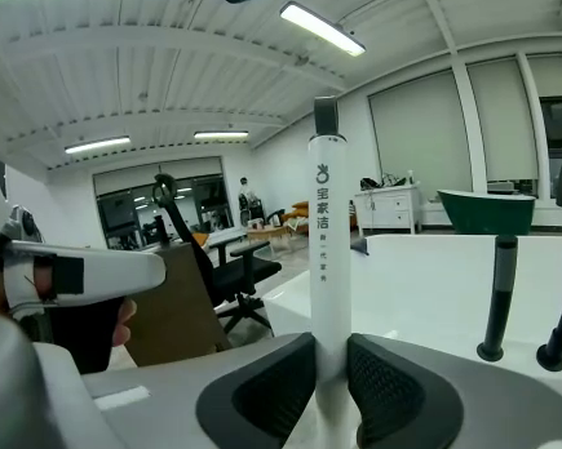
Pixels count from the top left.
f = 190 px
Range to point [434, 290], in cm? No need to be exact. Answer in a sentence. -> The camera is separated from point [434, 290] by 62cm.
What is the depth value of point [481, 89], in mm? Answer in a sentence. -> The estimated depth of point [481, 89] from the camera is 1426mm.
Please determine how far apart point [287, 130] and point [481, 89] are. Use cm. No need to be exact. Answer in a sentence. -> distance from point [287, 130] to point [481, 89] is roughly 402cm
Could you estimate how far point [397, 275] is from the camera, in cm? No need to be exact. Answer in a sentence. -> The estimated depth of point [397, 275] from the camera is 77cm.
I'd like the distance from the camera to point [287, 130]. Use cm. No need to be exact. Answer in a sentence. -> The z-distance from the camera to point [287, 130] is 461cm.
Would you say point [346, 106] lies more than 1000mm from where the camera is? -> yep
